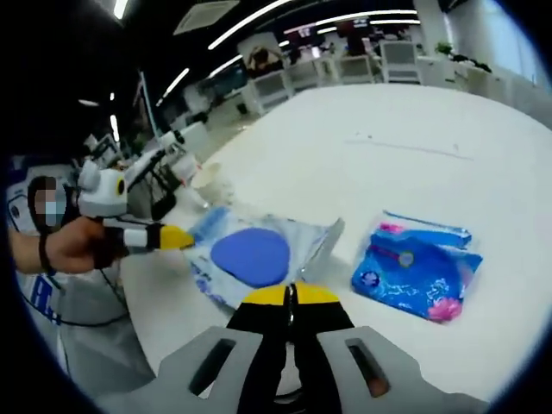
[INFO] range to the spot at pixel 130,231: 156 mm
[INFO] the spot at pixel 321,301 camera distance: 82 mm
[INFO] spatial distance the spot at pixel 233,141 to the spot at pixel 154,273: 531 mm
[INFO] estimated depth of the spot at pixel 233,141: 648 mm
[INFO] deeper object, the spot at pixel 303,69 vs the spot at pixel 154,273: The spot at pixel 303,69
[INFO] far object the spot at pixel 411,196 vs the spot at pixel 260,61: The spot at pixel 260,61
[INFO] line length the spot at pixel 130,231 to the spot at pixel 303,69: 3116 mm
